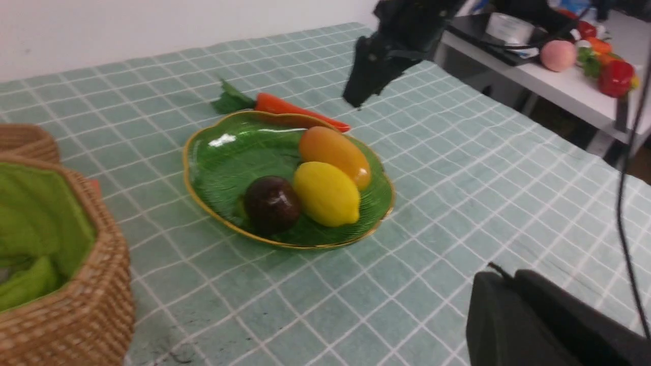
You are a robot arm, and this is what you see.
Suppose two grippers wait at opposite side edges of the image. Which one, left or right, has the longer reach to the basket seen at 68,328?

Right

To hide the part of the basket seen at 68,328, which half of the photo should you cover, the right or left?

Left

